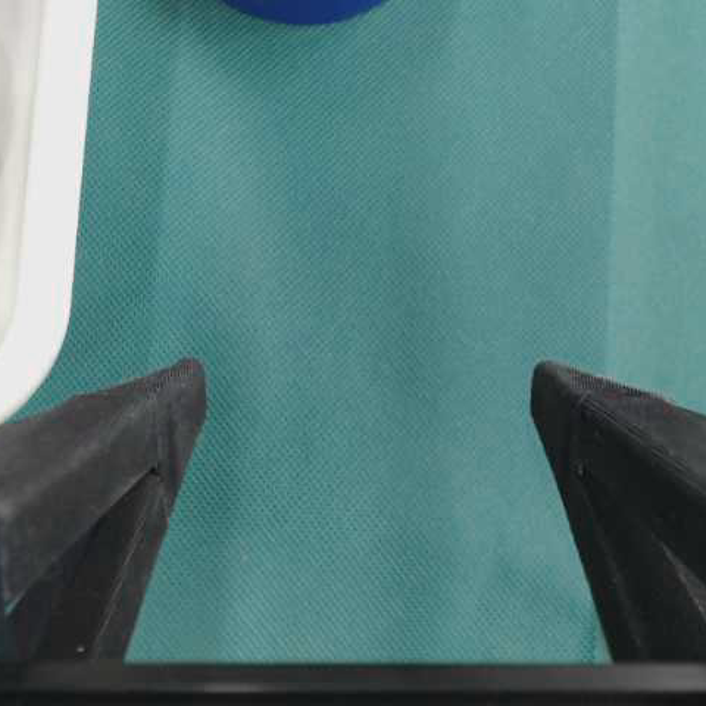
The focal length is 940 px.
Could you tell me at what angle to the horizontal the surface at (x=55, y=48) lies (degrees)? 6 deg
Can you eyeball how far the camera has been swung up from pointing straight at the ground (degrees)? 10 deg
